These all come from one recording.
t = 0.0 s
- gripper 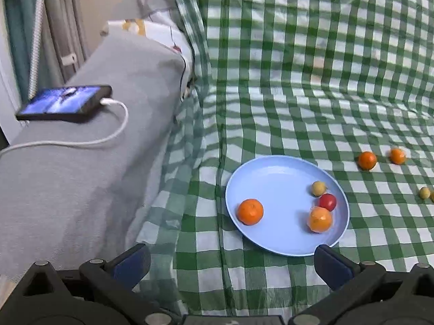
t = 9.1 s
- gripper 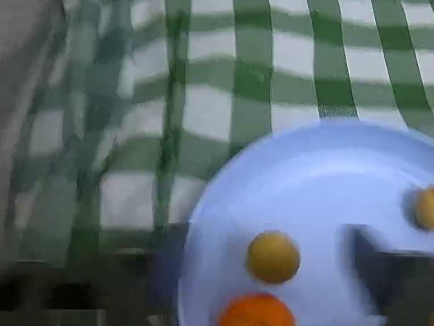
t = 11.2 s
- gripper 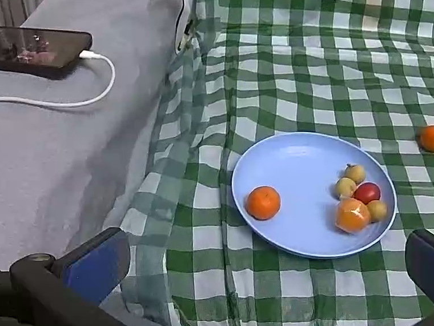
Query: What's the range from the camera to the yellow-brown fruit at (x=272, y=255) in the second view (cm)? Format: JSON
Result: {"value_cm": 19.9}
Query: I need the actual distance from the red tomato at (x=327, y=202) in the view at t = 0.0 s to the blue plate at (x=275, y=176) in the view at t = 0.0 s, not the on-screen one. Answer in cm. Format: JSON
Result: {"value_cm": 10.1}
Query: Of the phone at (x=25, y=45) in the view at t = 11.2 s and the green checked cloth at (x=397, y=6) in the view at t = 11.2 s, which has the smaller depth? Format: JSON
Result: {"value": "phone"}
